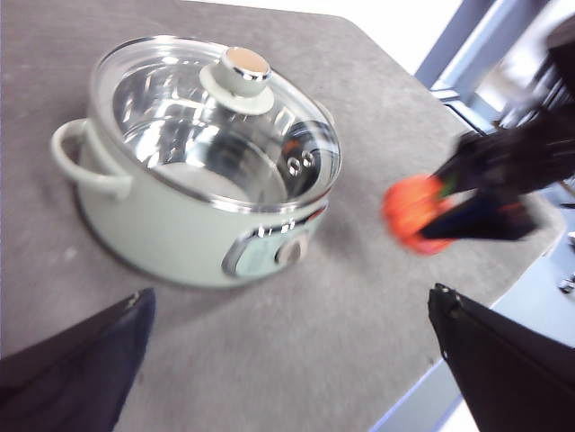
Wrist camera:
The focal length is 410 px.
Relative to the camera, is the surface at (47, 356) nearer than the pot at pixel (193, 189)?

yes

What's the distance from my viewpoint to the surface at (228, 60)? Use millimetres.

Around 347 millimetres.

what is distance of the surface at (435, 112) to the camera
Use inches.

I'd say 38.6 inches.

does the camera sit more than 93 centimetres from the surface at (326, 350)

no

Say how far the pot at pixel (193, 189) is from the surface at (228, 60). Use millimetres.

That's roughly 119 millimetres.

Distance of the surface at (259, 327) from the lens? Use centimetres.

The camera is 41.7 centimetres from the surface at (259, 327).

